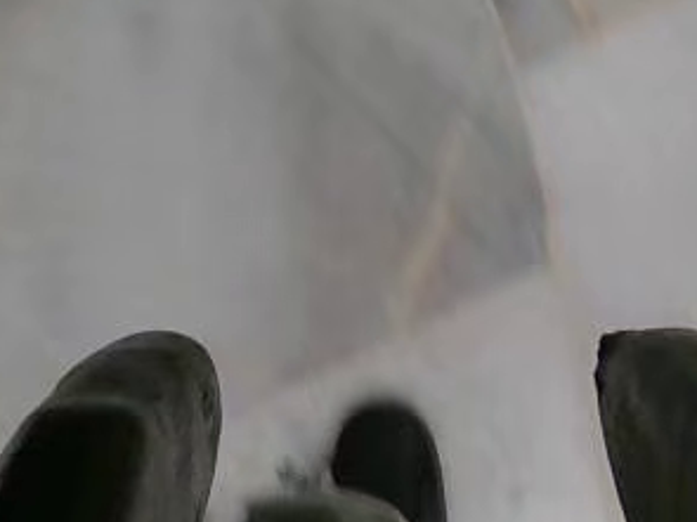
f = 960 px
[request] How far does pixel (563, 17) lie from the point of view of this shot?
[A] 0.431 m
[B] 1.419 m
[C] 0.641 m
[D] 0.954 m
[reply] [C] 0.641 m
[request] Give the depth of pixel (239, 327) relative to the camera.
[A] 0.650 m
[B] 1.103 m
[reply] [A] 0.650 m
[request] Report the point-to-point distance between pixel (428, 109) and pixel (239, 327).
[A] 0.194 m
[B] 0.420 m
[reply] [A] 0.194 m
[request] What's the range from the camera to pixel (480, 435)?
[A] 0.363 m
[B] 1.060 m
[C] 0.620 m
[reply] [C] 0.620 m
